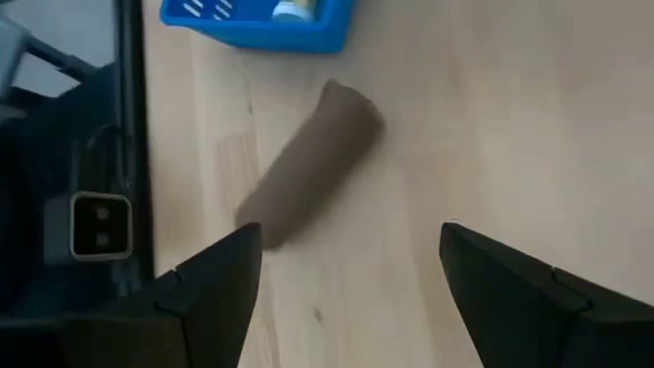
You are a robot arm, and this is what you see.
What distance separates the roll @ <314, 162> from the camera, in millimetres? 225
Find the depth of the surface at <614, 160>. In millimetres, please. 187
How far off is the surface at <544, 144> from whoever took this picture, in millimetres? 198
What is the distance between the camera and the surface at <395, 287>, in millimetres? 214
Which one is closer up, the surface at <490, 35> or the surface at <510, 264>? surface at <510, 264>
How far from the camera would you say the surface at <469, 127> is, in millimetres? 211
Say the depth of the surface at <252, 201>. In millimetres, please. 241
